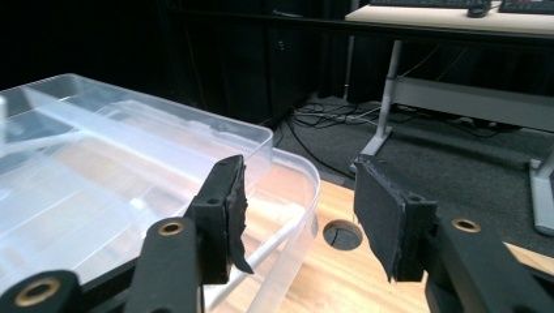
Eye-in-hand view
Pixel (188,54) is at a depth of 1400 mm.
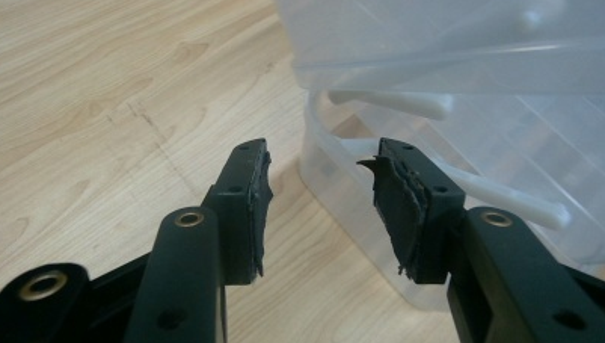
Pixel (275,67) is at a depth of 329 mm.
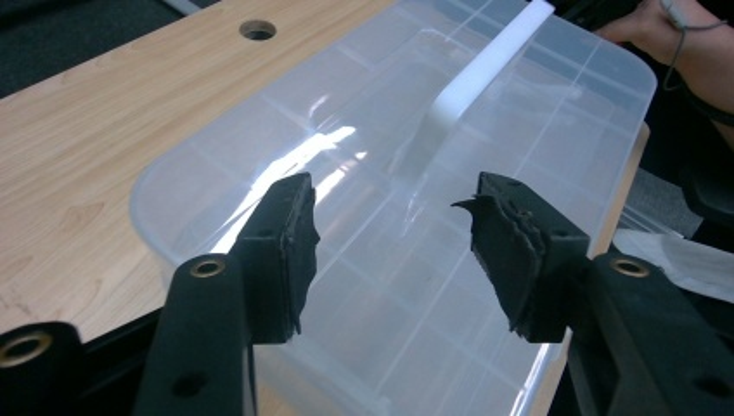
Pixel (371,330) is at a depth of 312 mm.
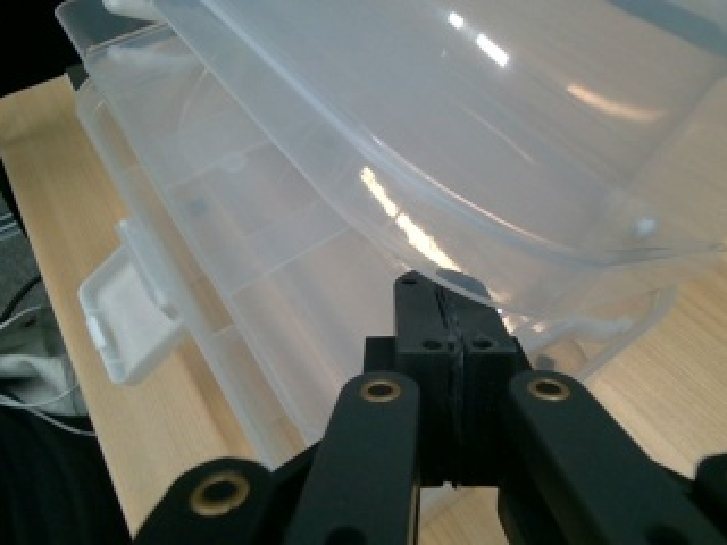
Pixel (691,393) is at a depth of 270 mm.
